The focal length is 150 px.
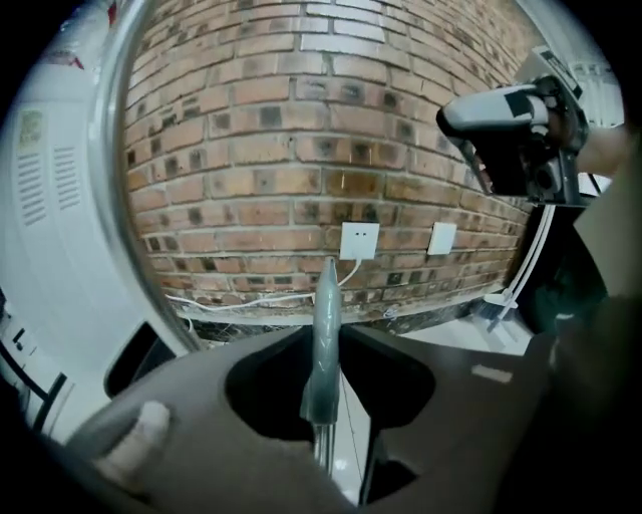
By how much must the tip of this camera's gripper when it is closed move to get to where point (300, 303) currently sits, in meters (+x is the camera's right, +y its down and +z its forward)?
(-0.073, 0.089, 0.319)

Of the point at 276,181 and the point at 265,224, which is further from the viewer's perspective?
the point at 265,224

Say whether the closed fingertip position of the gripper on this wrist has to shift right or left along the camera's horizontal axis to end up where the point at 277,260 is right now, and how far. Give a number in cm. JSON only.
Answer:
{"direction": "left", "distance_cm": 11.6}

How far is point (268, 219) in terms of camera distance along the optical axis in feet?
1.01

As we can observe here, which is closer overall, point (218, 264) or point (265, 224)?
point (265, 224)

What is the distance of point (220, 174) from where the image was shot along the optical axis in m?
0.25

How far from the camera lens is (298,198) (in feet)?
0.97

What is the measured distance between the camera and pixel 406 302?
46.8 centimetres

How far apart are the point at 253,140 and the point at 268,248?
0.752 feet

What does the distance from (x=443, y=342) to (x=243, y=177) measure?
0.86 m

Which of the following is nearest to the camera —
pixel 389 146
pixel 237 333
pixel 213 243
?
pixel 389 146

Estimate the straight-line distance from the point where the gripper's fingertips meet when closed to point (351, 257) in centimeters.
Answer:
26.2

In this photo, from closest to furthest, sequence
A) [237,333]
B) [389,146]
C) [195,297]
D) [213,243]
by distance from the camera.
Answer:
1. [389,146]
2. [213,243]
3. [195,297]
4. [237,333]

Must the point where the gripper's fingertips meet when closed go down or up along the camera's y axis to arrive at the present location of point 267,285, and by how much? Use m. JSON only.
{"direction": "down", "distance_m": 0.028}

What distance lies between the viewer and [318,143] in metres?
0.25

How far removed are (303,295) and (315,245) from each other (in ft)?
0.51

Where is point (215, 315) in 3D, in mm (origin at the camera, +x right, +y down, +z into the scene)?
(-363, 205, 430)

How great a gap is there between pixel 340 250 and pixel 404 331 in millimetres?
445

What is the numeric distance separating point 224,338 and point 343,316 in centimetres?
44.6

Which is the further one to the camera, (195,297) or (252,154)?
(195,297)

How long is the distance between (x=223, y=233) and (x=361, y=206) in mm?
317

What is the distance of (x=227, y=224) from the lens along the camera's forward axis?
30.2 centimetres

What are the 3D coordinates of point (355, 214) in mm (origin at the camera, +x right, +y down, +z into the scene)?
(72, -89, 319)

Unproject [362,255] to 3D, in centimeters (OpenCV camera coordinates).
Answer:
(9.7, 0.1, 35.9)

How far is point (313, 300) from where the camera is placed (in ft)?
1.40

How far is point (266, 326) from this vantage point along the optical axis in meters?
0.44

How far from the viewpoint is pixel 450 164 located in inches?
10.77
